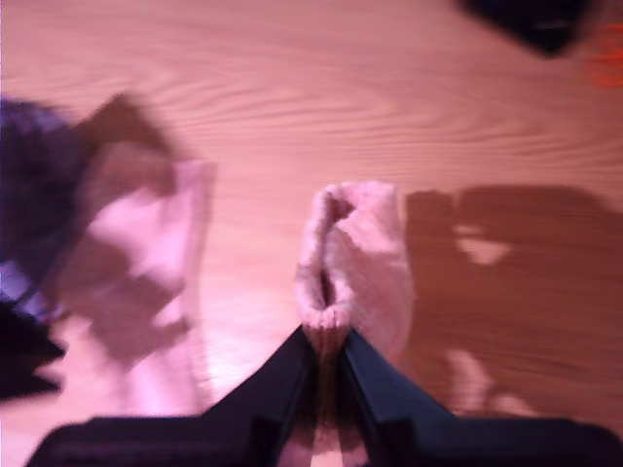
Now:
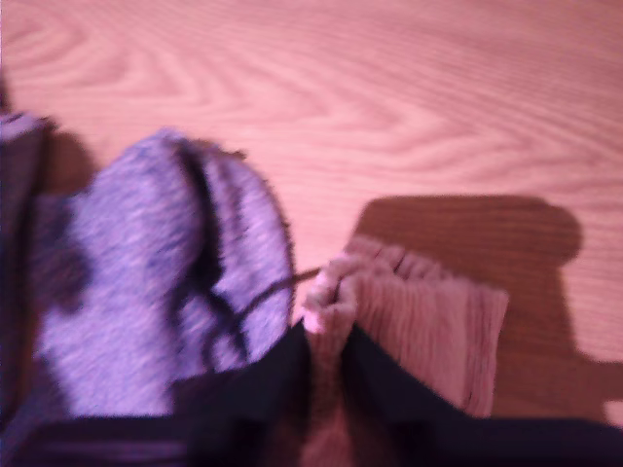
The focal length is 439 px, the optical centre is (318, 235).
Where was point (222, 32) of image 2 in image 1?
[51, 34]
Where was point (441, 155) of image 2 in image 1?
[180, 94]
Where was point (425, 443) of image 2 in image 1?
on the gripper
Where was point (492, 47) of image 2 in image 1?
[210, 26]
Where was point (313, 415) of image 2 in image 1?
on the gripper
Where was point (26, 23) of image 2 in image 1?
out of view
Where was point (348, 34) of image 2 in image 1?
[125, 26]
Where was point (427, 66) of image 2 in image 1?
[172, 41]
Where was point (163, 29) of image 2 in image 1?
[16, 36]
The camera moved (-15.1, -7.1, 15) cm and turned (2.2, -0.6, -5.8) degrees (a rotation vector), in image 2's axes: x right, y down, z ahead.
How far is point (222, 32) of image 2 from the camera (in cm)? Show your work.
Same point in image 1: (51, 34)
Lens distortion: small
Corrected for the turn = (51, 34) rotated by (-2.2, 0.6, 5.8) degrees = (82, 30)
Parallax in x = 82 - 222 = -140 px
Pixels from centre = 82 - 318 = -236 px
Depth = (focal length * move right - pixels from centre * move ahead) / parallax = (439 * (-15.1) - (-236) * 15) / (-140) = (-6628.9 - (-3540)) / (-140) = -3088.9 / (-140) = 22.1 cm
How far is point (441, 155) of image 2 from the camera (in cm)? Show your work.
Same point in image 1: (180, 94)
Lens distortion: small
Corrected for the turn = (180, 94) rotated by (-2.2, 0.6, 5.8) degrees = (201, 100)
Parallax in x = 201 - 441 = -240 px
Pixels from centre = 201 - 318 = -117 px
Depth = (focal length * move right - pixels from centre * move ahead) / parallax = (439 * (-15.1) - (-117) * 15) / (-240) = (-6628.9 - (-1755)) / (-240) = -4873.9 / (-240) = 20.3 cm
